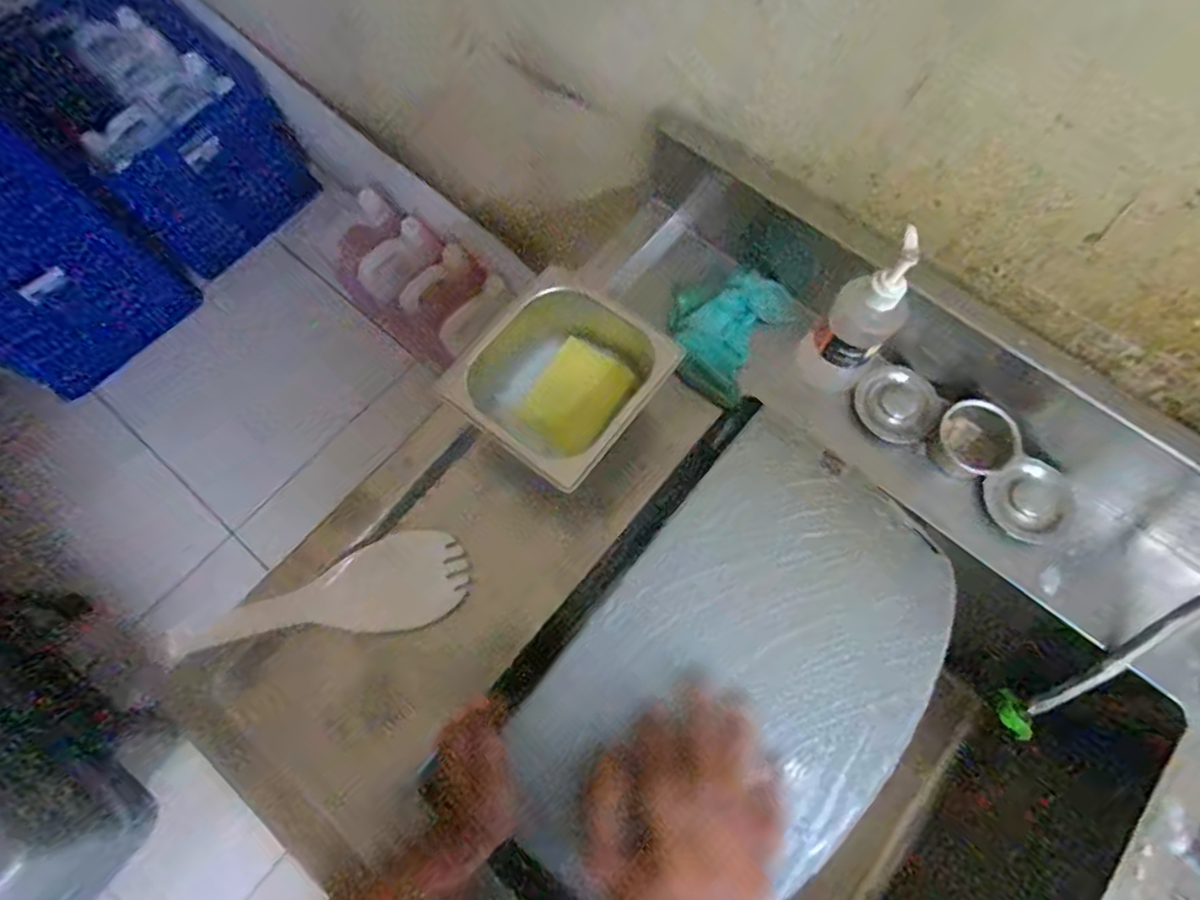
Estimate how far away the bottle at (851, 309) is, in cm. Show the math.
Edge pixels: (919, 237), (798, 369)
Actual size ≈ 16.9 cm
Size in the image = √((919 - 798)² + (369 - 237)²) = 179 px
Focal length ≈ 620 px
Depth = focal length × actual size / size in the image = 620 × 16.9 / 179 = 58.5 cm
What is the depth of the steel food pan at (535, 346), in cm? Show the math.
Edge pixels: (618, 303), (501, 445)
Actual size ≈ 18.0 cm
Size in the image = √((618 - 501)² + (445 - 303)²) = 184 px
Depth = focal length × actual size / size in the image = 620 × 18.0 / 184 = 60.7 cm
